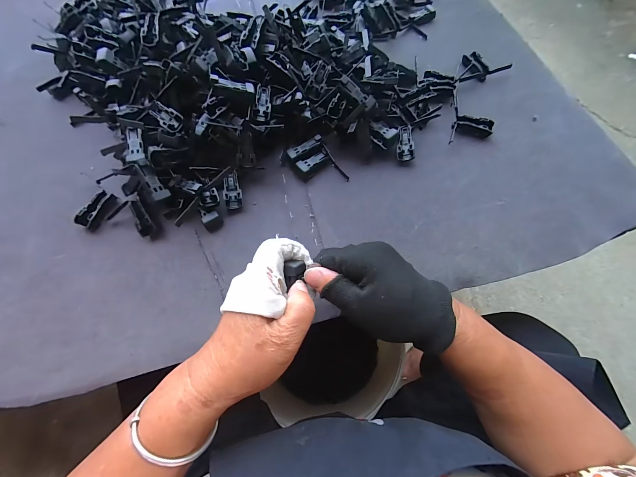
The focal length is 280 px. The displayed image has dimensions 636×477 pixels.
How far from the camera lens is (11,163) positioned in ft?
1.18

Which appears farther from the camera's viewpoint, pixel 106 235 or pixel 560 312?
pixel 560 312

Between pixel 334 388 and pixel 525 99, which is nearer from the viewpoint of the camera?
pixel 525 99

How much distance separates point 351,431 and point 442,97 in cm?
40.4

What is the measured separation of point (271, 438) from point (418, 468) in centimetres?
11.3

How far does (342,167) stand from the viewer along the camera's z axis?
1.152ft

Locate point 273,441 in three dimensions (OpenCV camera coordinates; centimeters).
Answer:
(-3.5, 16.1, 22.3)

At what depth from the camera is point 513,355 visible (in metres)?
0.23

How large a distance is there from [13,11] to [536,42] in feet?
5.54

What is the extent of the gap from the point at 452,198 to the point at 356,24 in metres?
0.32

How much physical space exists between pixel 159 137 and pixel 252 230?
135 millimetres

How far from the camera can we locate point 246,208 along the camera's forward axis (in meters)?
0.34

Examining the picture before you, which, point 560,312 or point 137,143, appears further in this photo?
point 560,312

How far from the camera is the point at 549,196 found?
1.089 feet

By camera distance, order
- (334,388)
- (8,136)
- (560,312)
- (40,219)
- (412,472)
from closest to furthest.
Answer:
1. (412,472)
2. (40,219)
3. (8,136)
4. (334,388)
5. (560,312)

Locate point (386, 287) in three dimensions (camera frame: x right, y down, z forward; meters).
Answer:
(0.051, 0.036, 0.209)

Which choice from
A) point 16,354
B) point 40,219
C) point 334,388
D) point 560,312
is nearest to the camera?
point 16,354

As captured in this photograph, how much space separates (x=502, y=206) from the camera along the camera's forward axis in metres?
0.33

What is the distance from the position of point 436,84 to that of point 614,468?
0.42m

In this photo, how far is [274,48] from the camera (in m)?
0.34

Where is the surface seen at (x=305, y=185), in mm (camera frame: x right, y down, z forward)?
(-15, -65, 344)

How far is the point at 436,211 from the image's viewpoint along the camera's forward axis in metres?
0.33

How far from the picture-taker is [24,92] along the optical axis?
1.363 feet
